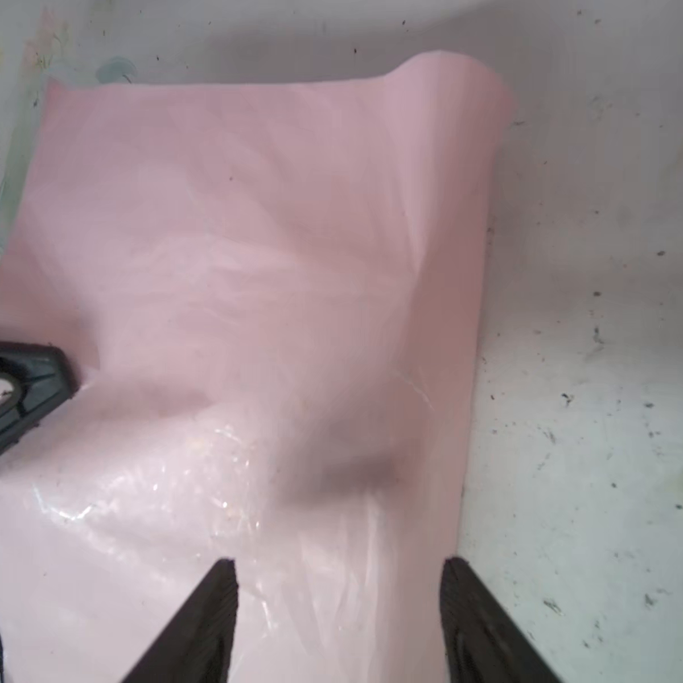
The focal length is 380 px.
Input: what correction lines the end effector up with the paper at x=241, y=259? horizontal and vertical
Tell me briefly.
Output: 2.7 centimetres to the left and 6.2 centimetres up, roughly.
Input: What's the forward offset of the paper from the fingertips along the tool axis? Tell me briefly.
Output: Around 5.1 centimetres forward.
